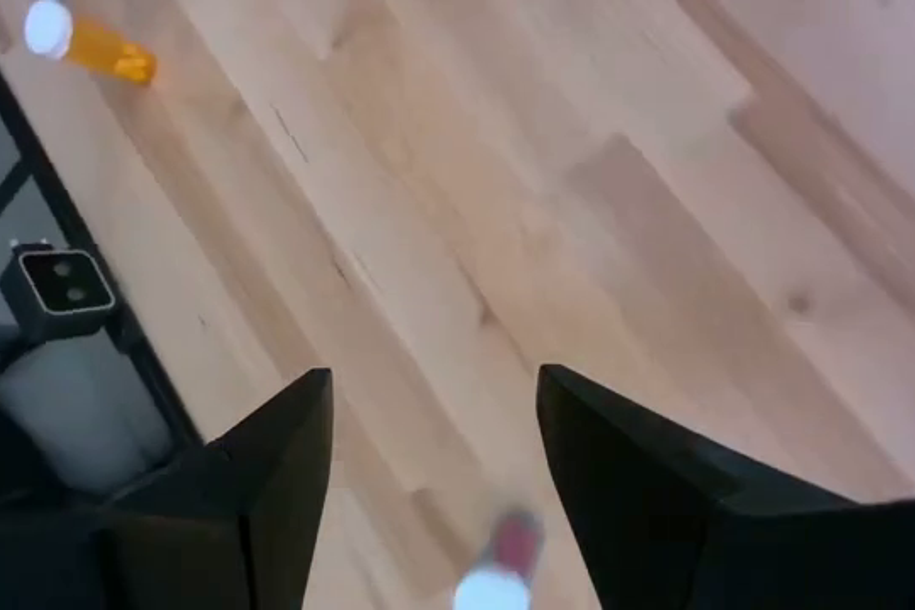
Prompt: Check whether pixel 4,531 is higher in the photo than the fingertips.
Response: No

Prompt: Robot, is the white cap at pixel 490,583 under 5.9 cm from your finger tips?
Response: No

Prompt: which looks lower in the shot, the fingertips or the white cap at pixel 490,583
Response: The white cap at pixel 490,583

